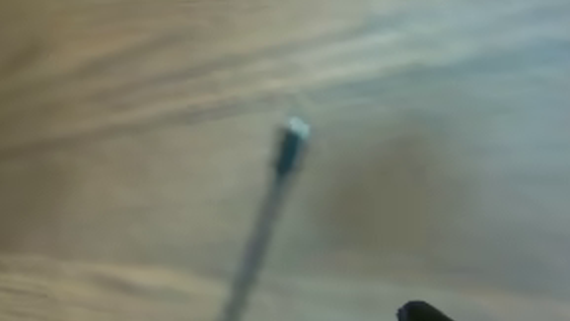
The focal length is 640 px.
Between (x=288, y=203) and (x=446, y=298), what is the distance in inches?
3.12

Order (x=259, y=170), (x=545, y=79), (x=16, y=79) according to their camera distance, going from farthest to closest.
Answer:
(x=16, y=79), (x=259, y=170), (x=545, y=79)

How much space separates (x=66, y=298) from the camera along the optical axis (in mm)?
340

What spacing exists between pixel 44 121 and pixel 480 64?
222mm

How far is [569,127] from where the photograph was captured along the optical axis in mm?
292

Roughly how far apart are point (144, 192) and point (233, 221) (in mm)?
49

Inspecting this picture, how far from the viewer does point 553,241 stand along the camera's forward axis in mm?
295

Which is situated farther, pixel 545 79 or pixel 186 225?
pixel 186 225

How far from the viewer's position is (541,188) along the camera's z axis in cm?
29.5

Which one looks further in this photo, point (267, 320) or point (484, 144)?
point (267, 320)

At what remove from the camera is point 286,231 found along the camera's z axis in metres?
0.315

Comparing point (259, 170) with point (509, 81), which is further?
point (259, 170)

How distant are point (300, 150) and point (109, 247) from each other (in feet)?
0.373

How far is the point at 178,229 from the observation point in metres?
0.326

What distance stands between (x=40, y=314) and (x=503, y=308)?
0.755 feet

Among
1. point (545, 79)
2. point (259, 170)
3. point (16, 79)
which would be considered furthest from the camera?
point (16, 79)

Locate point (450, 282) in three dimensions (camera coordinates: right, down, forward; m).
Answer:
(0.070, 0.052, 0.303)

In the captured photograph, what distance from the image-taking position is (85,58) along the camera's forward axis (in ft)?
1.090

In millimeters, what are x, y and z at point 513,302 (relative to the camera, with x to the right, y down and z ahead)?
(94, 59, 299)

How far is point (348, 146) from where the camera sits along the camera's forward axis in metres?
0.309

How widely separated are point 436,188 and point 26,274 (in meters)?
0.219

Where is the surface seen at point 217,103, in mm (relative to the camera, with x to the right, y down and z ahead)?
(-34, -29, 320)

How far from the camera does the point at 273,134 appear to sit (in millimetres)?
315
